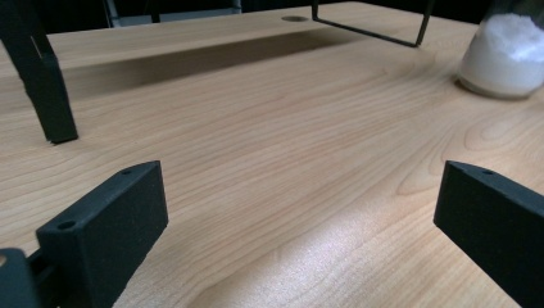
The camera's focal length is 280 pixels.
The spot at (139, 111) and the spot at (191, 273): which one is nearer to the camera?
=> the spot at (191, 273)
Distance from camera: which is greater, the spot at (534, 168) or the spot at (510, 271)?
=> the spot at (534, 168)
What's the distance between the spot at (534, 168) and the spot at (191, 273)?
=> 29.0 cm
